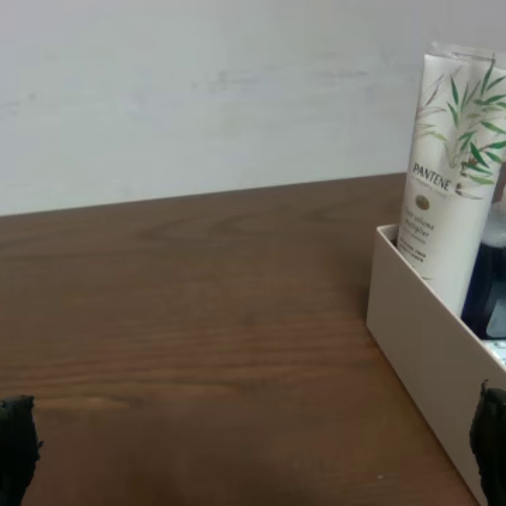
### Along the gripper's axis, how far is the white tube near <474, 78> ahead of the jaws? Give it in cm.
The white tube near <474, 78>: 17.9 centimetres.

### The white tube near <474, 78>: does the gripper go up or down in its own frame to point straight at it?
Go up.

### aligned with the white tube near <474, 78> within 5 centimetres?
No

